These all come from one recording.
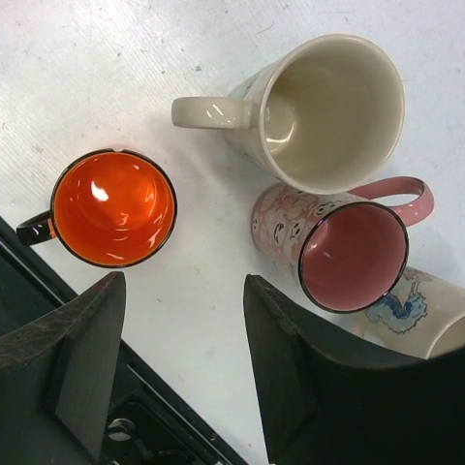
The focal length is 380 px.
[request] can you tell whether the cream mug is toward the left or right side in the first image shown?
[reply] Right
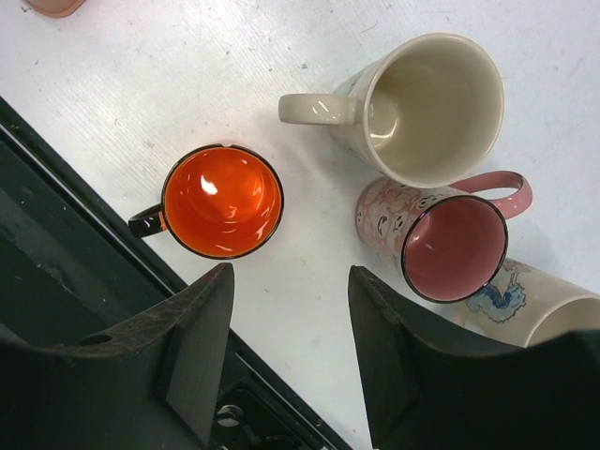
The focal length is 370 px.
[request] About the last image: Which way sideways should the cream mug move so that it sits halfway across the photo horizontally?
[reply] Left
